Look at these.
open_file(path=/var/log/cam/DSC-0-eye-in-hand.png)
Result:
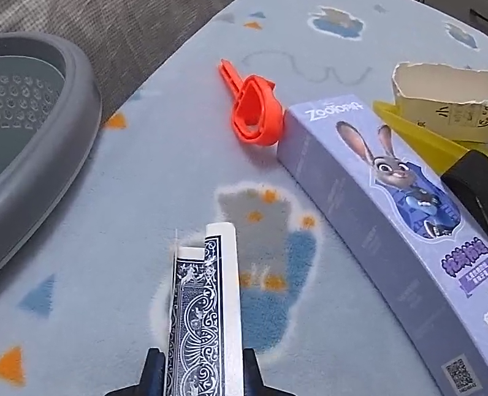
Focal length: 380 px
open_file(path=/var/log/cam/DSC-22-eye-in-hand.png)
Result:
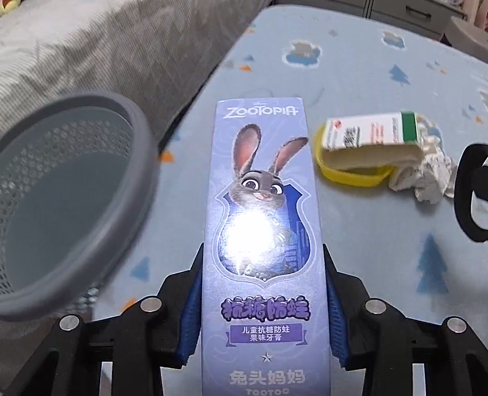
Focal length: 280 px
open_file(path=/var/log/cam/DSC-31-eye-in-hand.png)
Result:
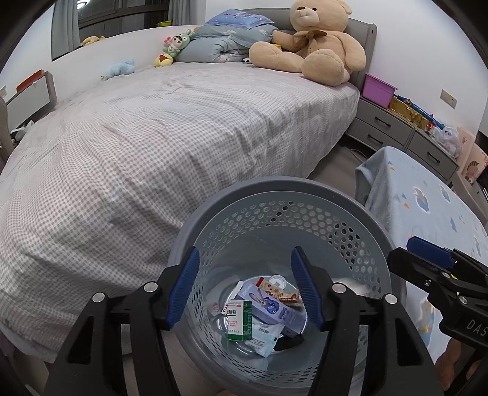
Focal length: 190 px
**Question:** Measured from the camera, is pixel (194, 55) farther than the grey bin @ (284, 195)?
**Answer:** Yes.

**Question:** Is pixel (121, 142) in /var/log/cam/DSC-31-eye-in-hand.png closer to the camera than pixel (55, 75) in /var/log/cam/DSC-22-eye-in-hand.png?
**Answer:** Yes.

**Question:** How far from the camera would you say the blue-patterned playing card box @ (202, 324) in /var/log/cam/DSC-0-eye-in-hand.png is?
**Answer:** ~0.119 m.

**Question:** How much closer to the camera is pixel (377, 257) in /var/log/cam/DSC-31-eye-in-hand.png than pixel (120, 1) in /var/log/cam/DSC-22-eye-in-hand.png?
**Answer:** 0.234 m.

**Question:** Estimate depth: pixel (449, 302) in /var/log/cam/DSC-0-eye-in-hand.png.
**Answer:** ~0.111 m.

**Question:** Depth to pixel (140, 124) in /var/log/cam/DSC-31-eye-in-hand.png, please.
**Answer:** ~0.245 m.

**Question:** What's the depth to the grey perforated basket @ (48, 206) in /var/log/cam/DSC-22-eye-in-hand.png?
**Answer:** ~0.343 m.

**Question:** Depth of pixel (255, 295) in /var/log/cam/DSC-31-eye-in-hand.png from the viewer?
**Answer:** ~0.347 m.

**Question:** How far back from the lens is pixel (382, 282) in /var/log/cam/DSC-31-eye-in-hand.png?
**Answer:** ~0.175 m.

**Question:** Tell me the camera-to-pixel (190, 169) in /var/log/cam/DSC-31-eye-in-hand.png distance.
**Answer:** ~0.256 m.

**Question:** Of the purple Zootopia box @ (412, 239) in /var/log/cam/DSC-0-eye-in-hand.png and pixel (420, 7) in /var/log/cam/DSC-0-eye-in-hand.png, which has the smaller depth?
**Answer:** The purple Zootopia box @ (412, 239) in /var/log/cam/DSC-0-eye-in-hand.png.

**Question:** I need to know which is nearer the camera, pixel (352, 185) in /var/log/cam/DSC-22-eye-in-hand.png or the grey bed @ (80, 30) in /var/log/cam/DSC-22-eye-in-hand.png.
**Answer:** Pixel (352, 185) in /var/log/cam/DSC-22-eye-in-hand.png.

